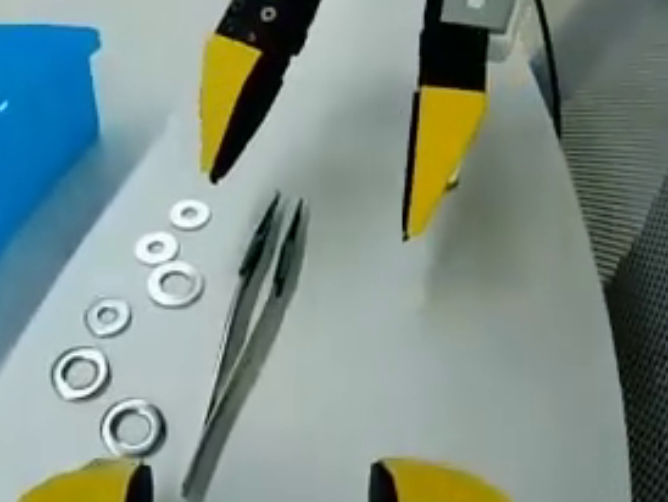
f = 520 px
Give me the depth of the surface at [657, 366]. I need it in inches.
about 7.4 inches

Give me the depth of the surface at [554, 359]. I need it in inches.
about 6.8 inches

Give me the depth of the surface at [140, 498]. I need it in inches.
about 3.6 inches

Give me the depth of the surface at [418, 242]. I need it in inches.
about 8.0 inches

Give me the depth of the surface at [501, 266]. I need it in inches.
about 7.9 inches

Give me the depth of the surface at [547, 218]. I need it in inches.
about 8.9 inches

